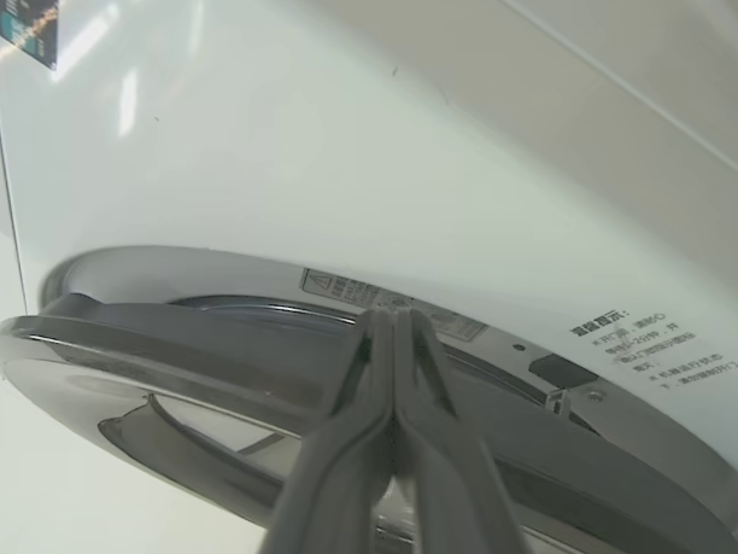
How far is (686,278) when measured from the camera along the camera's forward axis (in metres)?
0.13

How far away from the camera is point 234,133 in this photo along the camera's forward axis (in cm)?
13.8

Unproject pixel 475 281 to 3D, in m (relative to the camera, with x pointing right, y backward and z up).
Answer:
(0.026, -0.147, -0.001)

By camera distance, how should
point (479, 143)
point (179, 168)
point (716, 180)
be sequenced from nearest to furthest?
point (479, 143), point (716, 180), point (179, 168)

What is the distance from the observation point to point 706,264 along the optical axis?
0.431ft

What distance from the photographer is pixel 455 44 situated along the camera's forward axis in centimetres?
11.5

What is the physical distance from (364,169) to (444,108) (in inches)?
1.01

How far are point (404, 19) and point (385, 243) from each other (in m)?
0.05

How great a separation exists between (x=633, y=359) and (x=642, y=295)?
0.03m

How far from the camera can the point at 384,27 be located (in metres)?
0.11

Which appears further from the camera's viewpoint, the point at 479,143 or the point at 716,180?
the point at 716,180

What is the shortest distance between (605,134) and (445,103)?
3.6cm

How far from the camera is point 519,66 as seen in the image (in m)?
0.12

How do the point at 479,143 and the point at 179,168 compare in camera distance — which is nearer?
the point at 479,143

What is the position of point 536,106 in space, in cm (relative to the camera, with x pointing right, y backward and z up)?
(3.3, -11.6, 3.4)

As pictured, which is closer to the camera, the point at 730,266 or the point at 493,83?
the point at 493,83

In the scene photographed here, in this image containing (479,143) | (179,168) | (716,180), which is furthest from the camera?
(179,168)

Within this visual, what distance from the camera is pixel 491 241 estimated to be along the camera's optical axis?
134 mm

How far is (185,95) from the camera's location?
13.6cm

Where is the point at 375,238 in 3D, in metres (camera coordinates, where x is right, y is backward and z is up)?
(0.001, -0.147, 0.009)

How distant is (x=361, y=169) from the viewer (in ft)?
0.43

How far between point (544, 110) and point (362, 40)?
3.9cm

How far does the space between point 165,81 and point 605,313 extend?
118 millimetres
